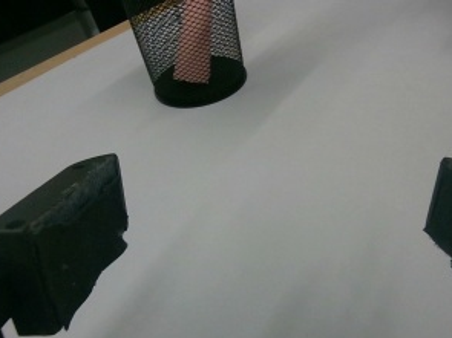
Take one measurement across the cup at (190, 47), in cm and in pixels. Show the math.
Real size ≈ 7.8 cm
Opposite edges: (143, 56), (240, 39)
Size in the image = √((240 − 143)² + (56 − 39)²) = 98 px
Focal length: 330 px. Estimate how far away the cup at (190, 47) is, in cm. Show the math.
Depth = focal length × real size ÷ size in the image = 330 × 7.8 ÷ 98 = 26.3 cm
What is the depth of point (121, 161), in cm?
23.1
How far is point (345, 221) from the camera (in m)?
0.169
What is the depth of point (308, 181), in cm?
19.3
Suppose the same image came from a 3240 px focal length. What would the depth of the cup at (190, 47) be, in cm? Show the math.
Depth = focal length × real size ÷ size in the image = 3240 × 7.8 ÷ 98 = 257.9 cm
